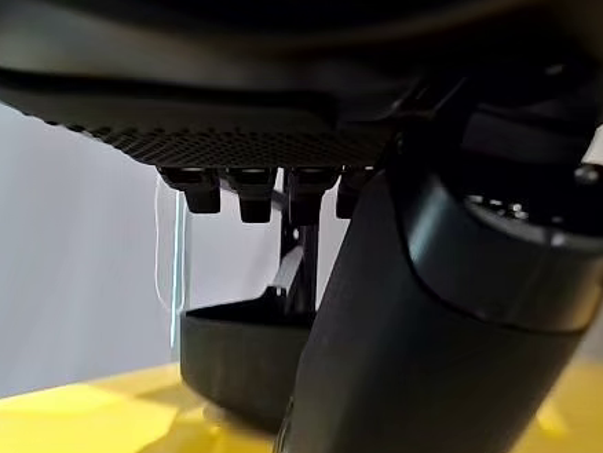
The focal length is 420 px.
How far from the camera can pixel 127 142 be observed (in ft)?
0.266

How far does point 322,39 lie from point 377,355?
4.4 cm

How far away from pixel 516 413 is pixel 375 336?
0.073 ft

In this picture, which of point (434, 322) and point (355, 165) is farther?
point (355, 165)

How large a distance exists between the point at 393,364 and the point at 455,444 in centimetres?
1.6

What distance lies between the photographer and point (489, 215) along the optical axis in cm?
5.2

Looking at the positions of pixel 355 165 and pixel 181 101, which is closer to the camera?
pixel 181 101

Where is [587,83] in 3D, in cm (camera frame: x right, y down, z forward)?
(3.5, -1.7, 5.4)

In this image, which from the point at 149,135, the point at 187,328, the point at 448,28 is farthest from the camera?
the point at 187,328

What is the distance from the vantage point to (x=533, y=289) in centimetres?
5.2

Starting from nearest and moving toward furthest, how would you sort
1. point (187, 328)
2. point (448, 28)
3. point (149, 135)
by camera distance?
point (448, 28) < point (149, 135) < point (187, 328)

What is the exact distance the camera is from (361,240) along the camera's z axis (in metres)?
0.064

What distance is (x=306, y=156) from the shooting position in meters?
0.086

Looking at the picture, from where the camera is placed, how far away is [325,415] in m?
0.073

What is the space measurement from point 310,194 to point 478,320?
11.0 centimetres

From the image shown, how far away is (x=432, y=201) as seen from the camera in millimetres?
55

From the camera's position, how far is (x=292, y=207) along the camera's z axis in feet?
0.562

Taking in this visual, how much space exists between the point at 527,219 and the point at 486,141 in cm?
1.2

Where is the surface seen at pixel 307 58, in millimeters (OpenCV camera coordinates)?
(1, -21, 54)

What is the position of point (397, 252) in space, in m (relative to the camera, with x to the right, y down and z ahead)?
(0.013, 0.004, 0.058)

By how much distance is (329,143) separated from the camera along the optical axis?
7.6 centimetres

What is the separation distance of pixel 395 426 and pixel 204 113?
0.188 feet

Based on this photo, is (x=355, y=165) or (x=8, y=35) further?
(x=355, y=165)
